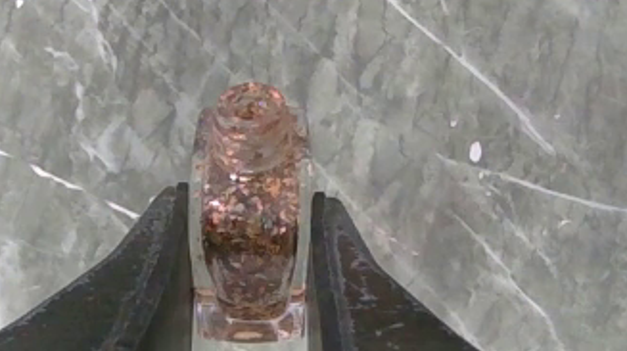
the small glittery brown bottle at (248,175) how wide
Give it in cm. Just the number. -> 1.9
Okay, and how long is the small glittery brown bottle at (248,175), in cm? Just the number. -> 4.5
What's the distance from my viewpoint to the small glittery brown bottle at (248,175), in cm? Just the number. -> 13.5
